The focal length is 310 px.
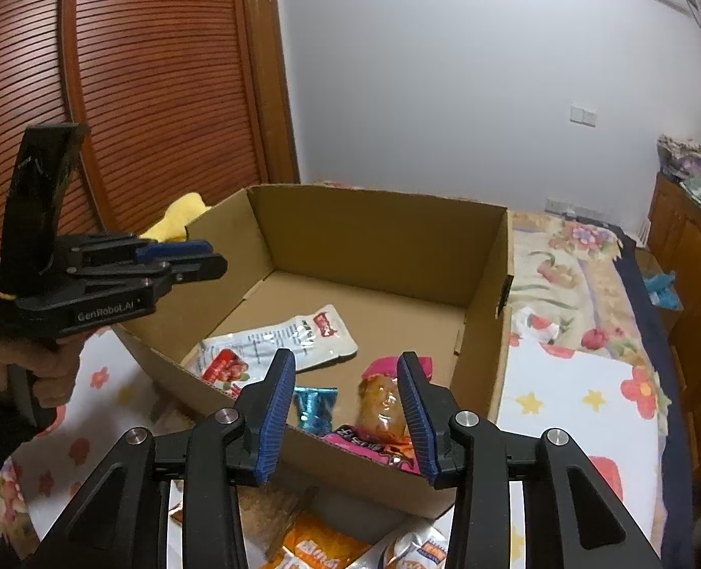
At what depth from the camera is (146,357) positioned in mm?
191

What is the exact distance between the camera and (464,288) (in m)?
0.314

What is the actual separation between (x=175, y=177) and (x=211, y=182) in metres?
0.159

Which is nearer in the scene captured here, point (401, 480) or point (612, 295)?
point (401, 480)

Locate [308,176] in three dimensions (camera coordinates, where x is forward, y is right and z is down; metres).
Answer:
(2.324, -0.329, -0.838)

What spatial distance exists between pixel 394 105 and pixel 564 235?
130.5cm

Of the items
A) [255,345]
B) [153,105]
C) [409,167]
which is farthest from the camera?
[409,167]

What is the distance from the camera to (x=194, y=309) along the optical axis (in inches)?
12.33

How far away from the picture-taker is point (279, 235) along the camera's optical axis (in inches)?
15.18

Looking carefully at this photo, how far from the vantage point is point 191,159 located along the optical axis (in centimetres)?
89.0

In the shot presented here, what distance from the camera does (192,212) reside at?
0.670 metres

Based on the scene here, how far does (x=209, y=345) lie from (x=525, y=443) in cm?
29.0

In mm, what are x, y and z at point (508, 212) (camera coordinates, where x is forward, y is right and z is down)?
(238, 135, -60)

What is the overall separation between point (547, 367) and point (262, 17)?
226.8 centimetres

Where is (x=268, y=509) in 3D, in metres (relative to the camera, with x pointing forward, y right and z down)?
(0.166, -0.054, 0.153)

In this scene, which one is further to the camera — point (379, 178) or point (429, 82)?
point (379, 178)

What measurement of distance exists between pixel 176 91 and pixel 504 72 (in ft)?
5.324

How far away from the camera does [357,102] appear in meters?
1.793

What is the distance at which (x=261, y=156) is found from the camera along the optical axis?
46.33 inches

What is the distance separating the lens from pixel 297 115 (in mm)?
2022

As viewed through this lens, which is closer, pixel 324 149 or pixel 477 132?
pixel 477 132

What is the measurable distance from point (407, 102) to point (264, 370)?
1.881 m

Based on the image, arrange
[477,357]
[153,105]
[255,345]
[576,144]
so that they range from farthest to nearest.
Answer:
[576,144], [153,105], [255,345], [477,357]
